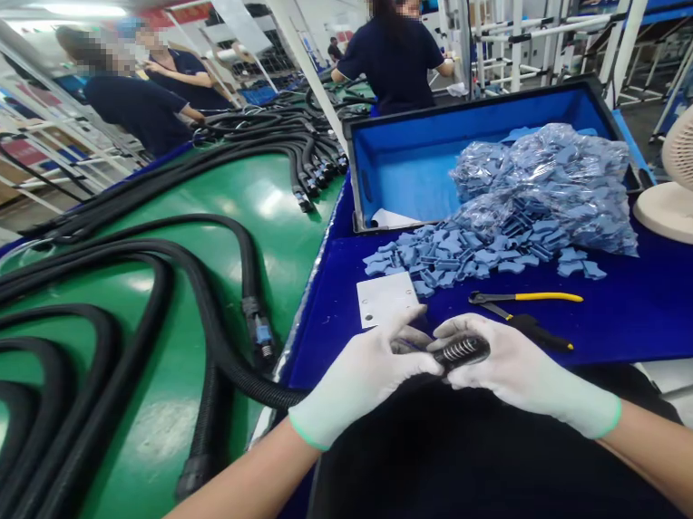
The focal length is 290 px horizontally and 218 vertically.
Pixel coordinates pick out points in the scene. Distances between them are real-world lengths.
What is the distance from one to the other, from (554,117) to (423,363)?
2.877ft

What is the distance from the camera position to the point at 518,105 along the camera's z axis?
2.074 ft

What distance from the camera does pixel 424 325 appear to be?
1.351 ft

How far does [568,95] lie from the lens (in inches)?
22.88

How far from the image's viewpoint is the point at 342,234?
2.552ft

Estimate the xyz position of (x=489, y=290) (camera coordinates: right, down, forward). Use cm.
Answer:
(22.0, 6.6, 40.8)

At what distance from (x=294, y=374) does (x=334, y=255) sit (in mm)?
302

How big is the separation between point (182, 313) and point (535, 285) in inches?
30.23

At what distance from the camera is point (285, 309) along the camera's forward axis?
0.646 meters

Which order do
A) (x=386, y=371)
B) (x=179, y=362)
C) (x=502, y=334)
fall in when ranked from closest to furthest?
(x=502, y=334), (x=386, y=371), (x=179, y=362)

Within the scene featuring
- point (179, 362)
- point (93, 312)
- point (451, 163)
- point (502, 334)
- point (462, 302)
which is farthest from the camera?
point (93, 312)

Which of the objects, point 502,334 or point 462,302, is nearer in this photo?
point 502,334

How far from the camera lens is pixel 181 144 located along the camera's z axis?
240.8 centimetres

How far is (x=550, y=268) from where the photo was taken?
1.358 feet

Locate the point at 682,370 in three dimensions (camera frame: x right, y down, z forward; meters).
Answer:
(1.237, 0.563, 0.782)

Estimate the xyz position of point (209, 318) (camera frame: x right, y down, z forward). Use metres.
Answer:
(-0.244, 0.146, 0.629)

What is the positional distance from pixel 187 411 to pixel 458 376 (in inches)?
19.05

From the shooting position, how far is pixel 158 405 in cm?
58.3

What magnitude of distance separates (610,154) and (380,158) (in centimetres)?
64.4

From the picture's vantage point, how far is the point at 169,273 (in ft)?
3.019

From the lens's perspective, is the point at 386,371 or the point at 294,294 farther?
the point at 294,294

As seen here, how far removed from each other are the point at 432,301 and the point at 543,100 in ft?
2.399

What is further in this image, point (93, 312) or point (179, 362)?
point (93, 312)
